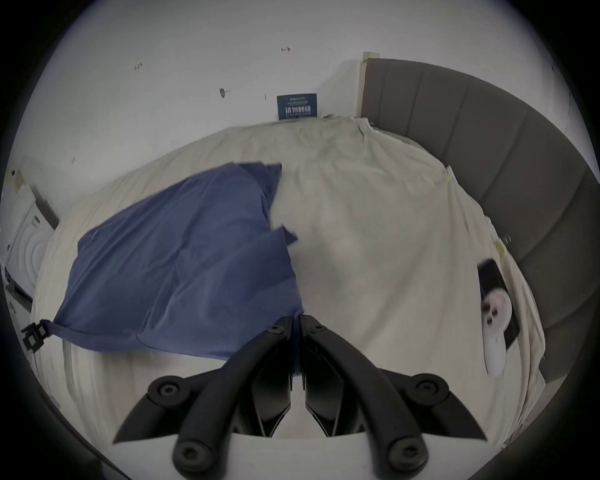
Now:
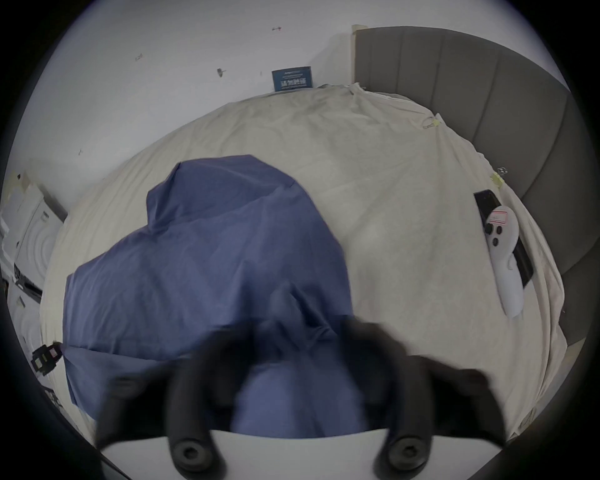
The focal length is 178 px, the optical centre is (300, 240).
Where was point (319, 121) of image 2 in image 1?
[332, 174]
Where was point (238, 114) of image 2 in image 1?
[241, 147]
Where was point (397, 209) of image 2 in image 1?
[411, 301]
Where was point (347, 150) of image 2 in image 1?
[365, 223]
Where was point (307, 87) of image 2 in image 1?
[312, 116]
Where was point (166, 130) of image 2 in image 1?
[163, 149]
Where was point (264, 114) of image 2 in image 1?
[270, 154]
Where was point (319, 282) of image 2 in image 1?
hidden
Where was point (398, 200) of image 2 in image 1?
[413, 290]
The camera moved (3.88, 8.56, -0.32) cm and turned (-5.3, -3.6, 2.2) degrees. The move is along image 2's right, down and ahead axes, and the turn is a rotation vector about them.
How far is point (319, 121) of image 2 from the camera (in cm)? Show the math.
In image 1: (332, 174)
Lens distortion: too large to triangulate
Depth by eye ≈ 31.7 cm
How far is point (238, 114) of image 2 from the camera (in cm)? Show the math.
In image 1: (241, 147)
Lens distortion: too large to triangulate
Depth by eye ≈ 44.7 cm
